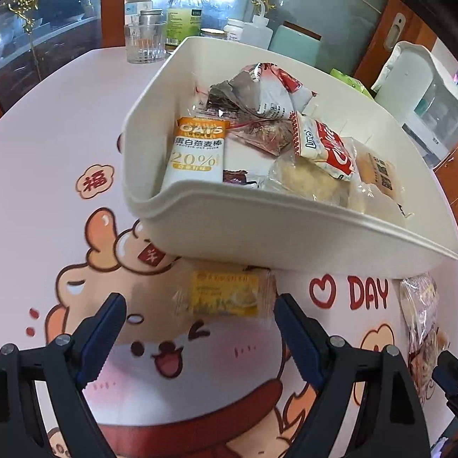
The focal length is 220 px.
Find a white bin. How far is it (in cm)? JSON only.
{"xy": [269, 233], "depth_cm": 9.8}
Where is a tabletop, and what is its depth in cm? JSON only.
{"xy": [22, 147], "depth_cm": 18.4}
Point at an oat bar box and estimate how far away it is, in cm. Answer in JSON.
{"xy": [198, 151], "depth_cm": 16.4}
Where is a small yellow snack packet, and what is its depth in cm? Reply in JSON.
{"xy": [224, 293], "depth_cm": 12.3}
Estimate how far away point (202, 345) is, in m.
0.127
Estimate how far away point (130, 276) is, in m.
0.141
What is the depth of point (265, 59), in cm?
18.5
